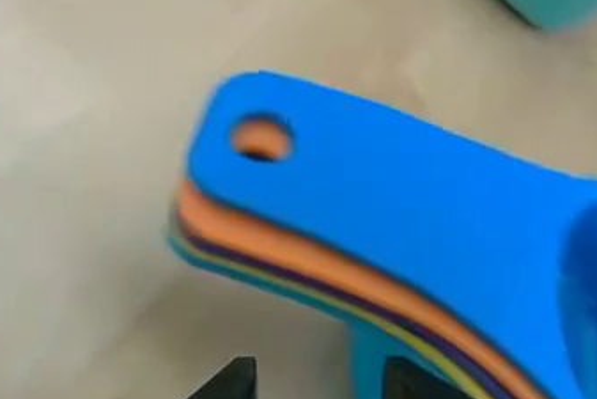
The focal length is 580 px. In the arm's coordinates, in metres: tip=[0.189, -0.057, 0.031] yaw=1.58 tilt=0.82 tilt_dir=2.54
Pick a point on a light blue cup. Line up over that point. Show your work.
Light blue cup: pixel (491, 291)
Spot straight below the gripper: (217, 396)
Error right in the image ≈ 0.022 m
Error up in the image ≈ 0.015 m
Image right, in the arm's axes = (cos(yaw), sin(yaw)) = (cos(1.58), sin(1.58)) = (-0.009, 1.000)
Image up, in the arm's axes = (-sin(yaw), cos(yaw)) = (-1.000, -0.009)
Move = error right × image right + error up × image up = 0.022 × (-0.009, 1.000) + 0.015 × (-1.000, -0.009) = (-0.015, 0.022) m
Goal = tip + move = (0.189, -0.057) + (-0.015, 0.022) = (0.174, -0.035) m
Length of the move = √((-0.015)² + 0.022²) = 0.027 m
Lined up already (within 0.02 m)? 0.027 ≥ 0.02, so no
